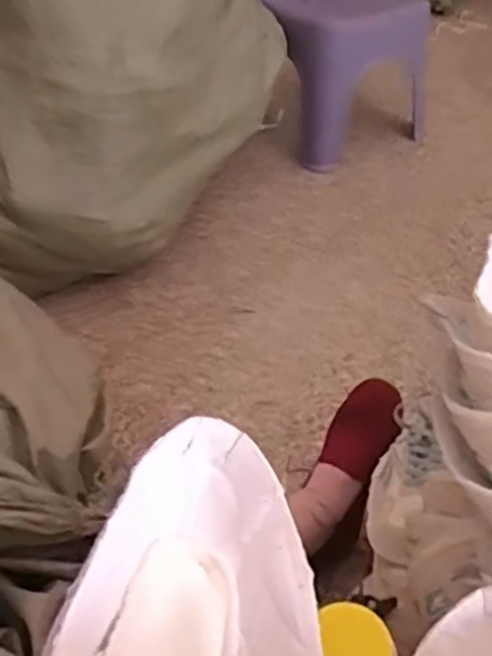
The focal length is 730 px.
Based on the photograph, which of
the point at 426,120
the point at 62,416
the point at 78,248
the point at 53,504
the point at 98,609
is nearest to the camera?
the point at 98,609

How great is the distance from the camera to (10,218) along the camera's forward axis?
1126mm

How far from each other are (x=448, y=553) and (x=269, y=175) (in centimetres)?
107.7

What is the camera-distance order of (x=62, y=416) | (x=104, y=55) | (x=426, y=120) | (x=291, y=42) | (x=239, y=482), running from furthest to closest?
(x=426, y=120)
(x=291, y=42)
(x=104, y=55)
(x=62, y=416)
(x=239, y=482)

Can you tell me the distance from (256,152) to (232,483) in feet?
3.910

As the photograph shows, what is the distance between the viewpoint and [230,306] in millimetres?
1220

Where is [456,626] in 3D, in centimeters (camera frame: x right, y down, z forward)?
(12.8, 18.1, 45.4)

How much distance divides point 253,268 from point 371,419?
0.486 metres

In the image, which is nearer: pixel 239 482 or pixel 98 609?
pixel 98 609

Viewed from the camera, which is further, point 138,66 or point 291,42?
point 291,42

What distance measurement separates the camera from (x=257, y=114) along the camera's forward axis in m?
1.319

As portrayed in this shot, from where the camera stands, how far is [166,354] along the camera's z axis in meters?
1.223

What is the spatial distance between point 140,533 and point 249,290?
2.731 feet

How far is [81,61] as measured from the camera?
101.8 centimetres

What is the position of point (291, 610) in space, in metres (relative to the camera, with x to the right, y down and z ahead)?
(0.027, 0.169, 0.450)

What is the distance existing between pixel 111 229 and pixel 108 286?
0.129 meters

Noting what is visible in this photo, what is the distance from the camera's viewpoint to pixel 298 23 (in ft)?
4.564

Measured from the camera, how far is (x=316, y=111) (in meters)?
1.477

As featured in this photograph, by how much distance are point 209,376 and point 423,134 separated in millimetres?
776

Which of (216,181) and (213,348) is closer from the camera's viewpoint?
(213,348)

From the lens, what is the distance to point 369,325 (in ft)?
4.065

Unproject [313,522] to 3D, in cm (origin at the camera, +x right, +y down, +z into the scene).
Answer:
(7.9, 22.7, 87.1)

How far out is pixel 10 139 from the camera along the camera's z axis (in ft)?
3.323
